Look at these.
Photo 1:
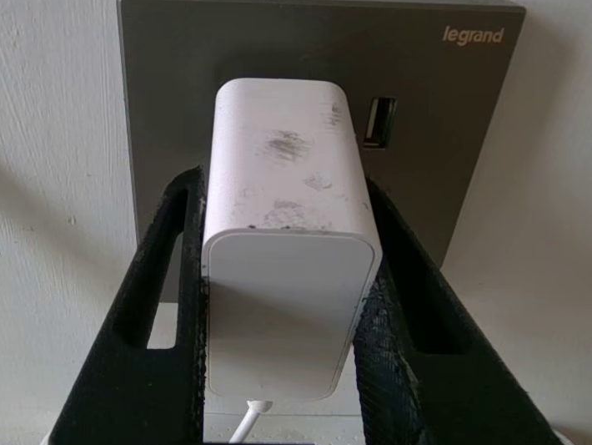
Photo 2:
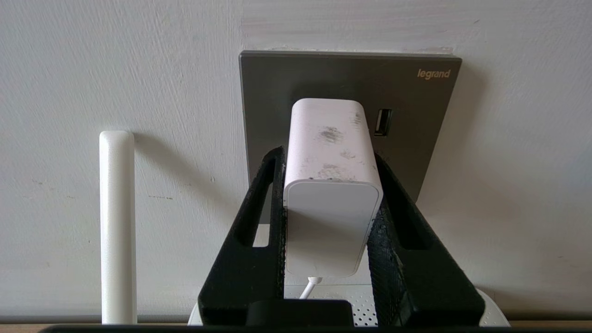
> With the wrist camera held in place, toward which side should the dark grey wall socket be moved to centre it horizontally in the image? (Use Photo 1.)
left
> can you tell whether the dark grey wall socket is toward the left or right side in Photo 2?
right
